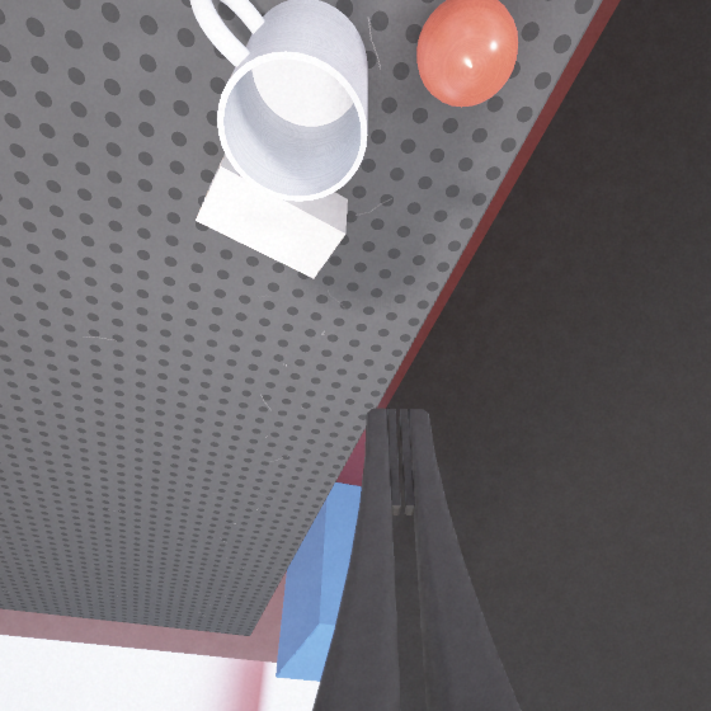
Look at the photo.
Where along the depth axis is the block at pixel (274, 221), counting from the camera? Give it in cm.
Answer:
36.0 cm from the camera.
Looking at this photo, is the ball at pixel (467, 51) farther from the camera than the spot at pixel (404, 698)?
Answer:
No.
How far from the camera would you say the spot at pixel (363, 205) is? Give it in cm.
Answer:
Depth: 40.4 cm.
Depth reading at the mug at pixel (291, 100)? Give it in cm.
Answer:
Close to 34.5 cm.
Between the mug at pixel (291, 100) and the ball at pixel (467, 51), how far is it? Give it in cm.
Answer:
Estimated: 12.2 cm.
